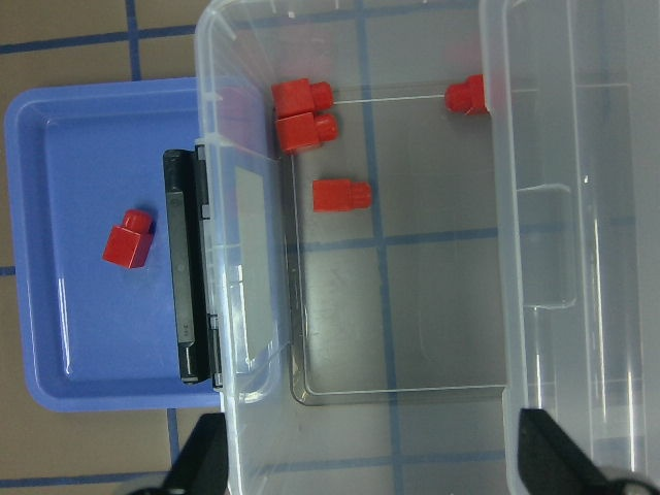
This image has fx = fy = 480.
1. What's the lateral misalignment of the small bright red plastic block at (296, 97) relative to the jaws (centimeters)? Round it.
It's 5 centimeters left.
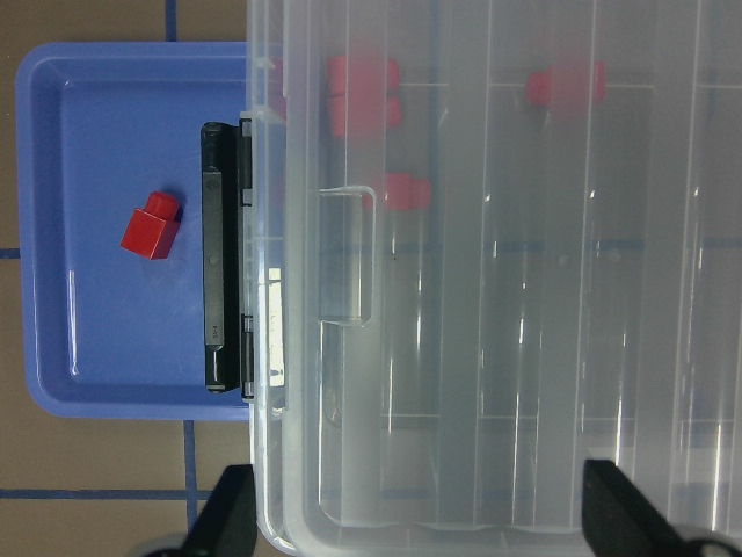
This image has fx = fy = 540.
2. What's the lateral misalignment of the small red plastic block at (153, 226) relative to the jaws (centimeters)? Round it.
It's 21 centimeters left.
